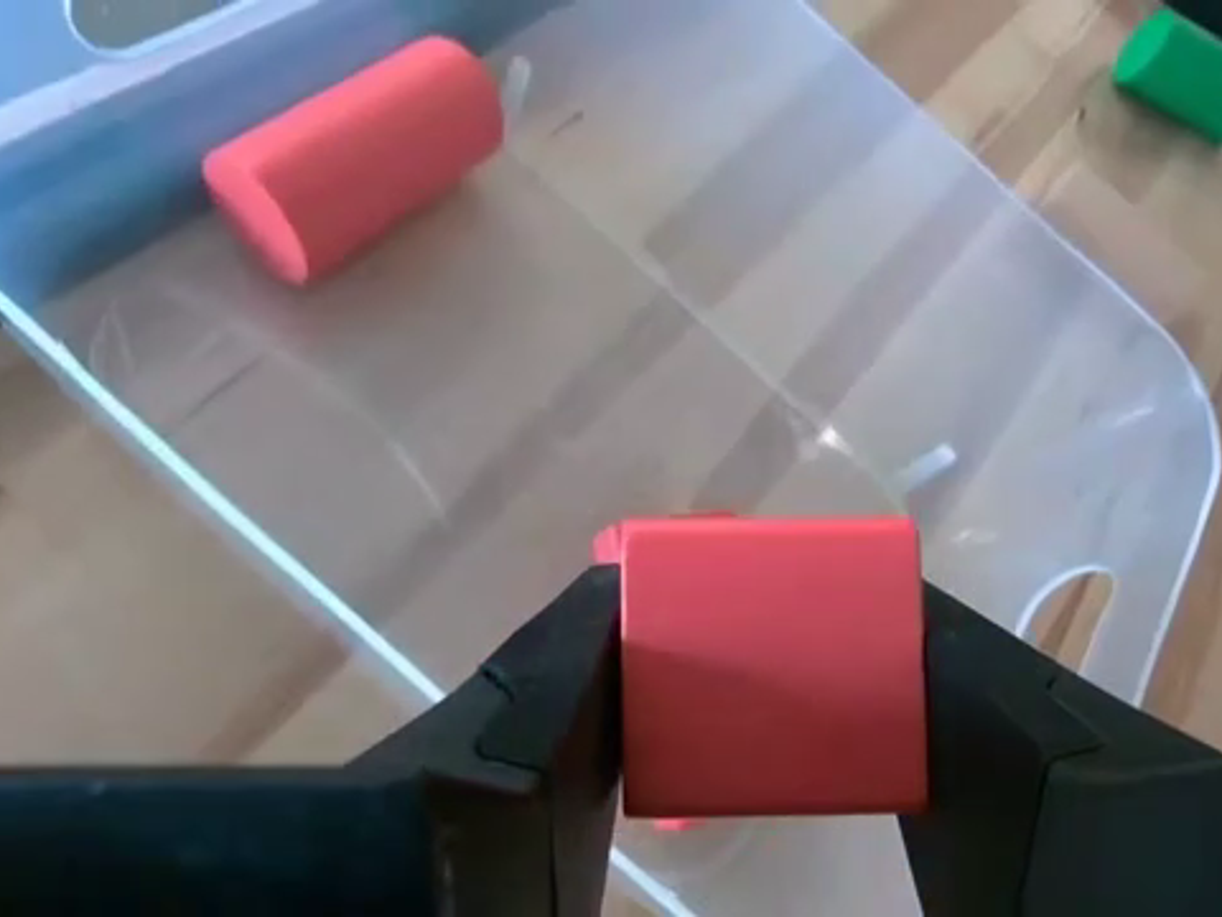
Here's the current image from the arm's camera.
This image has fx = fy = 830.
Q: Need to know how long the round-ended red bar is before moving on.
A: Approximately 6.6 centimetres.
Q: How far is the round-ended red bar from where the picture was taken?
A: I'd estimate 17.2 centimetres.
